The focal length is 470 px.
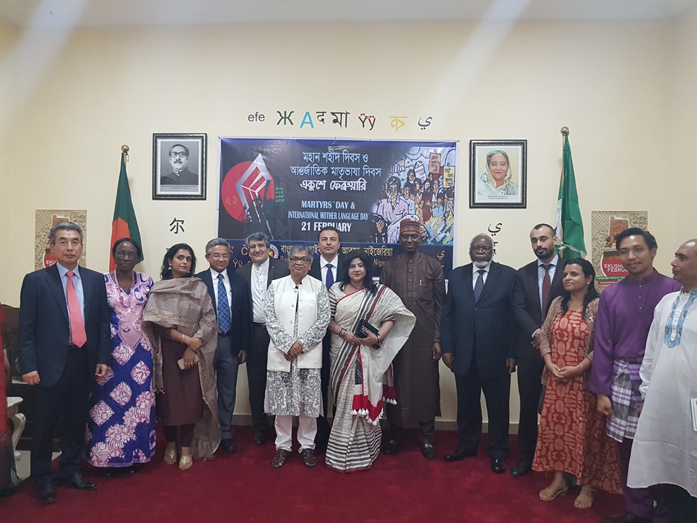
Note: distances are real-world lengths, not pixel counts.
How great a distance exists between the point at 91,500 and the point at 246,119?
3.31m

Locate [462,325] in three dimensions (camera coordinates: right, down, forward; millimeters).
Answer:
(870, 491, 3559)

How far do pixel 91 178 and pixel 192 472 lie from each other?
296 centimetres

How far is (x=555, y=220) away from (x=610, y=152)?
0.87 m

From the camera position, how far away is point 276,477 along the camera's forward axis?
127 inches

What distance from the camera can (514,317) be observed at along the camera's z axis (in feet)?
11.4

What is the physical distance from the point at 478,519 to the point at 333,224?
2.68m

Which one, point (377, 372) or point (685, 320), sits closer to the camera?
point (685, 320)

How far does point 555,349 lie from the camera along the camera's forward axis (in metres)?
3.00

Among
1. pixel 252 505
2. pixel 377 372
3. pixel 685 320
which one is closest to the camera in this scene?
pixel 685 320

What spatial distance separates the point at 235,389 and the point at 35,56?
12.4ft

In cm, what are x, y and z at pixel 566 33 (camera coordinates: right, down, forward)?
(203, -213, 435)

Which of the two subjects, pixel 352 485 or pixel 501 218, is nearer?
pixel 352 485

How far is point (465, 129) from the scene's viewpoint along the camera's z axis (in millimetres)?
4391

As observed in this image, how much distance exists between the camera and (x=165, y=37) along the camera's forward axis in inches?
178

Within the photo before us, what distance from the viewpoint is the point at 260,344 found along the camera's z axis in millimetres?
3785

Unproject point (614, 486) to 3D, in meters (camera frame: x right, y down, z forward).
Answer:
(1.64, 1.39, 2.89)

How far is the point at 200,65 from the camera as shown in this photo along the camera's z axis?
4.50 meters

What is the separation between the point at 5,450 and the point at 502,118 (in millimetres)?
4598

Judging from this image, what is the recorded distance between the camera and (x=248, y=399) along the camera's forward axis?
4.39 m

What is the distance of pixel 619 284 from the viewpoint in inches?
110

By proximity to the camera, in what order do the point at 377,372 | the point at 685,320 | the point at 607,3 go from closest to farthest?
the point at 685,320 < the point at 377,372 < the point at 607,3

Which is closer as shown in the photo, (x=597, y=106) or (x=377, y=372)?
(x=377, y=372)
